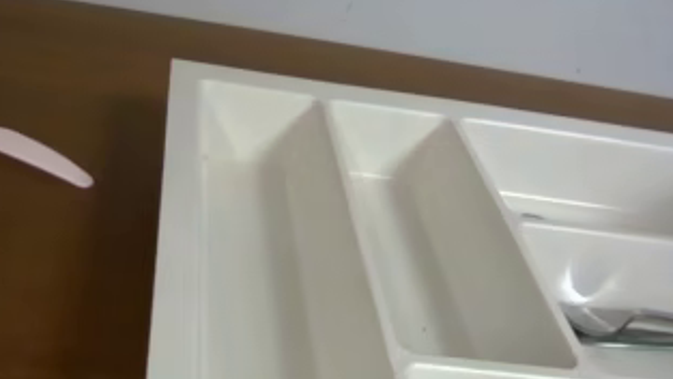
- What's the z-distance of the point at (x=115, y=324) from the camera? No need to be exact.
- The point at (x=115, y=324) appears at a camera distance of 30 cm.
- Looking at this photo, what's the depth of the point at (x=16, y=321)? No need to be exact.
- From where the picture was taken, the point at (x=16, y=321) is about 29 cm away.
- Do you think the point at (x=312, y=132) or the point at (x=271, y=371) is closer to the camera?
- Measured from the camera, the closer of the point at (x=312, y=132) and the point at (x=271, y=371) is the point at (x=271, y=371).
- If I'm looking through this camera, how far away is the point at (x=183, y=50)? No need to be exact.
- The point at (x=183, y=50) is at a depth of 54 cm.
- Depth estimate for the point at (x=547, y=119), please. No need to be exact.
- The distance between the lens and the point at (x=547, y=119) is 48 cm.
